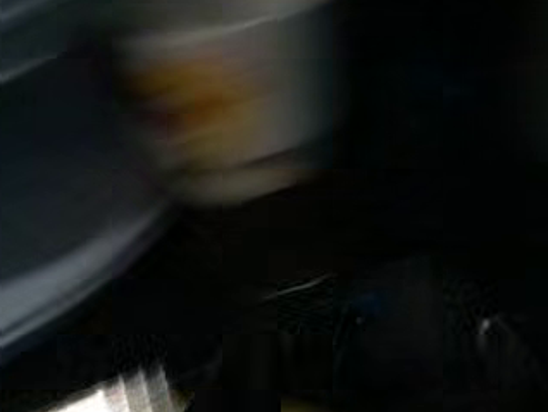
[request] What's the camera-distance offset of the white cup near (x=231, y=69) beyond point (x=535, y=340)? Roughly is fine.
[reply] 17 cm
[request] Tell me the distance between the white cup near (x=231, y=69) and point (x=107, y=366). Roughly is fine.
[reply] 11 cm
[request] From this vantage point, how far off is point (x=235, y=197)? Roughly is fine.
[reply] 29 cm
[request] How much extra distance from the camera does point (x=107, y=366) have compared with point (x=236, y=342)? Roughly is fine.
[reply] 13 cm
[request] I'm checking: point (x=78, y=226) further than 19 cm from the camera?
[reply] yes
